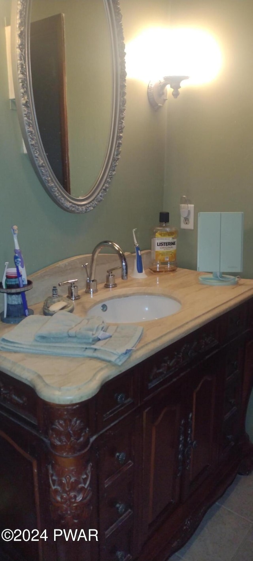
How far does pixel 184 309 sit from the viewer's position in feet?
3.94

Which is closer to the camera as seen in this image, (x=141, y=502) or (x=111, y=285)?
(x=141, y=502)

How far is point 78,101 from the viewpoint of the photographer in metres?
1.29

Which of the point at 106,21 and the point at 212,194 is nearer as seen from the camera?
the point at 106,21

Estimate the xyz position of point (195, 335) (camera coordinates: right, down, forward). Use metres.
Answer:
(0.20, 0.16, 1.18)

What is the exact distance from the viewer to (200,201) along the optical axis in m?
1.70

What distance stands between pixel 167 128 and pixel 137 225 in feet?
1.45

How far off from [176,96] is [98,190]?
1.69ft

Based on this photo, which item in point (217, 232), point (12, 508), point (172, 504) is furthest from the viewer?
point (217, 232)

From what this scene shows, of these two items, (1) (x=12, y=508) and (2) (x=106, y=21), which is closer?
(1) (x=12, y=508)

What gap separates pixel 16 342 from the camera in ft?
2.95

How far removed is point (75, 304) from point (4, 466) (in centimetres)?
48

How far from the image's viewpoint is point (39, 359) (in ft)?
2.86

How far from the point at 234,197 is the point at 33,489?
123 cm

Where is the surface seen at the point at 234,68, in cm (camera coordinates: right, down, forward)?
(40, -78, 151)

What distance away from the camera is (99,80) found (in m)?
1.36

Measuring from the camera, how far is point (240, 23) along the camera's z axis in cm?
148

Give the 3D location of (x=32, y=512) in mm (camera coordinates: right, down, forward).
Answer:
(-226, 558, 982)

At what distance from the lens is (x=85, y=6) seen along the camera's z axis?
1266mm

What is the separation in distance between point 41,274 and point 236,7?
1.19m

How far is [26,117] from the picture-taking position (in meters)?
1.11

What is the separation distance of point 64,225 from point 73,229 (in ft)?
0.14

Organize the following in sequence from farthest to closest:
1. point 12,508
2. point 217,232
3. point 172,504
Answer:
point 217,232
point 172,504
point 12,508
